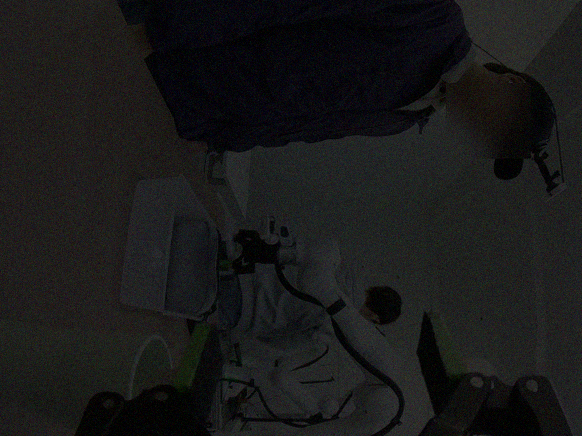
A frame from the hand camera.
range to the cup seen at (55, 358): 20.7cm
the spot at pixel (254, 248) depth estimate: 101.9cm
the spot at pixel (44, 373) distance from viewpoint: 19.9cm
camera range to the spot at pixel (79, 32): 35.2cm
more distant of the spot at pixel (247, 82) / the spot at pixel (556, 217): the spot at pixel (556, 217)
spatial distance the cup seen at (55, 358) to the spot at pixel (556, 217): 258.2cm
